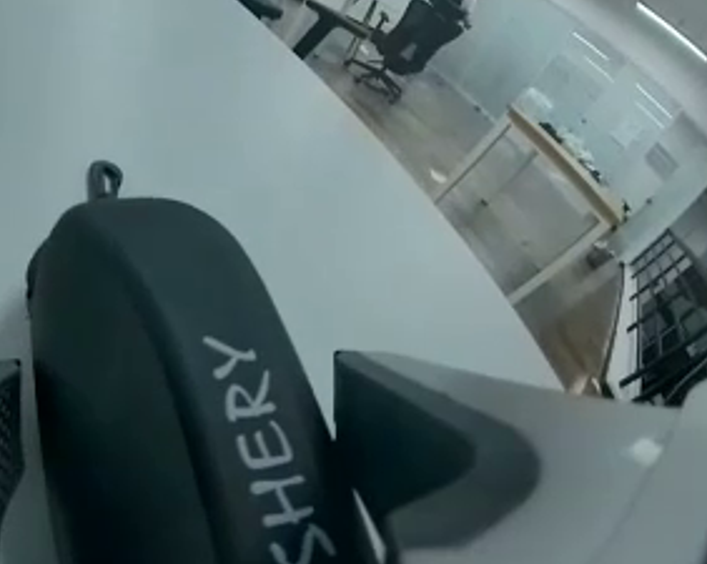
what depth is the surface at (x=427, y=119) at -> Roughly 361.6 cm
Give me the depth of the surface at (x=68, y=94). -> Roughly 15.8 cm
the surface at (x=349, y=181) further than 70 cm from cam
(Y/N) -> N
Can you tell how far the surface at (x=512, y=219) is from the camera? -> Roughly 318.7 cm
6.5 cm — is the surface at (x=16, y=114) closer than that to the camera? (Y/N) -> N
